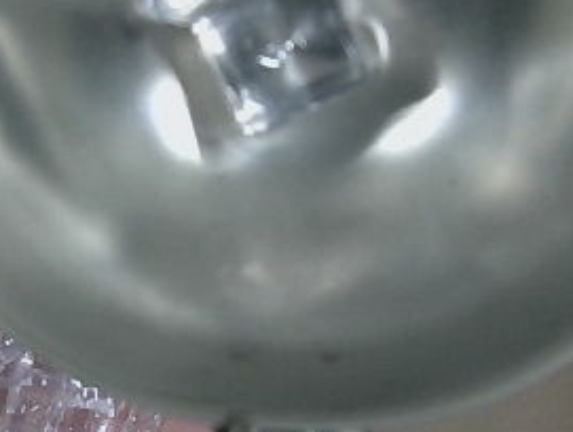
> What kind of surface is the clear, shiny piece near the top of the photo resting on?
a smooth, curved, silvery-grey surface
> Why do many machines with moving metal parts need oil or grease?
It reduces friction and wear between the moving parts.
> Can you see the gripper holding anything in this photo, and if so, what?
can't tell; no gripper fingers are clearly visible
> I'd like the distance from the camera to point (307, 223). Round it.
Approx. 5 inches
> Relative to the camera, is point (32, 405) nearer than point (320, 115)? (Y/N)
N
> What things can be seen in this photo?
a rounded shiny metal vessel, clear ice-like pieces
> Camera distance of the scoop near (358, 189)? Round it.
Approx. 6 inches
